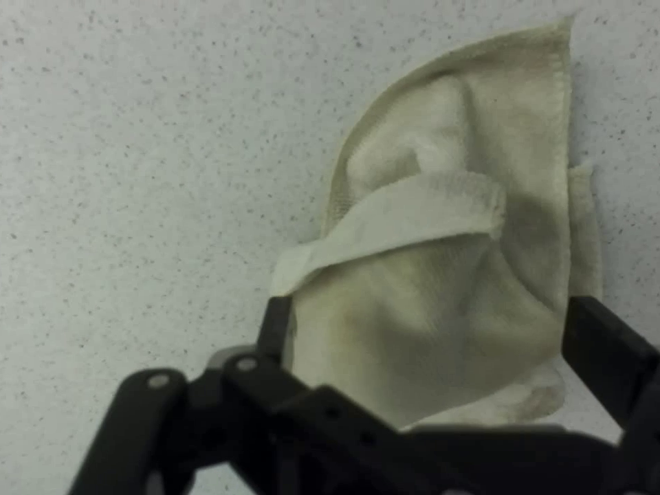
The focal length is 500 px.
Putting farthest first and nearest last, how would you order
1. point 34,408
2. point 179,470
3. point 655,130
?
point 34,408 → point 655,130 → point 179,470

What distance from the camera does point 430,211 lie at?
0.16 meters

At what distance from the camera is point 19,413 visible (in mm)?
298

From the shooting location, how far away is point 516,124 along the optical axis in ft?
0.69

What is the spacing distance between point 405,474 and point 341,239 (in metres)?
0.11

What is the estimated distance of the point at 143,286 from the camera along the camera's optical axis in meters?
0.26

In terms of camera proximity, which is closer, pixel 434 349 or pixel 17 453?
pixel 434 349

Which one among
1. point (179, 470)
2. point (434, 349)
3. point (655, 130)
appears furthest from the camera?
point (655, 130)

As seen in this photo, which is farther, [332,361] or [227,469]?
[227,469]

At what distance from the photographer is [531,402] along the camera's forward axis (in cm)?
26.6

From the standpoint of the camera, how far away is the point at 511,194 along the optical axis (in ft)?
0.71

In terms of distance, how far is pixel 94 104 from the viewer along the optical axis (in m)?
0.22

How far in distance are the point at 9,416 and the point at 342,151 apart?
0.835 ft

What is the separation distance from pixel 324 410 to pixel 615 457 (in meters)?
0.05

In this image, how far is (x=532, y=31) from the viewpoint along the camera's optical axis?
183 mm

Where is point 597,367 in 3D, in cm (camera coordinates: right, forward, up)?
(7.4, 13.9, -3.3)

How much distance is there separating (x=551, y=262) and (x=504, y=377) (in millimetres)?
54

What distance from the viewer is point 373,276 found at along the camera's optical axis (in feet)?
0.62

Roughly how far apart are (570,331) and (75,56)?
0.22 metres

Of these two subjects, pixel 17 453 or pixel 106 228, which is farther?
pixel 17 453

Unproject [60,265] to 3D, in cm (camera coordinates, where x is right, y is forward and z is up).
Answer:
(-13.6, 25.4, -0.9)

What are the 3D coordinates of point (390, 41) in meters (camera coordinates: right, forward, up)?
(0.025, 0.207, 0.084)

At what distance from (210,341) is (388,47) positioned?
0.569 ft
